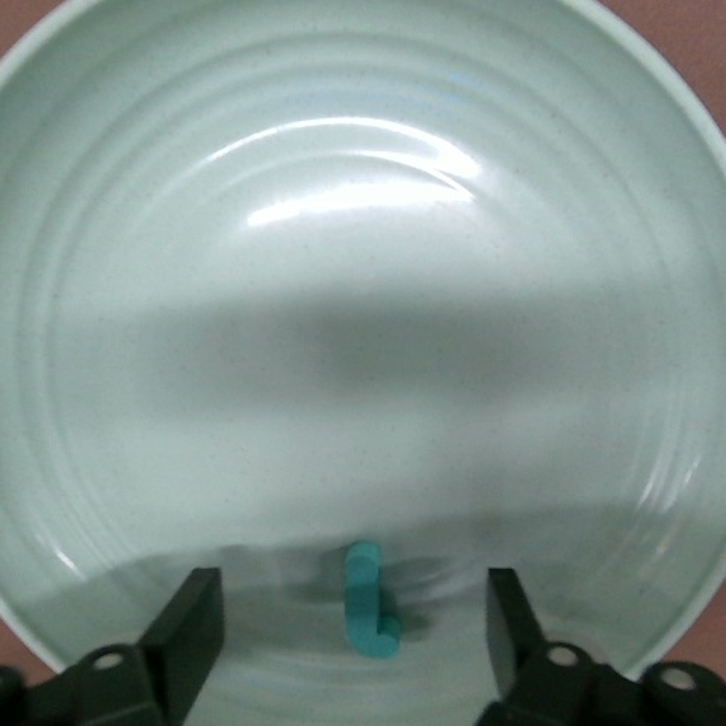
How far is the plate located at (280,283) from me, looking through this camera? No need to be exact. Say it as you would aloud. fifteen centimetres
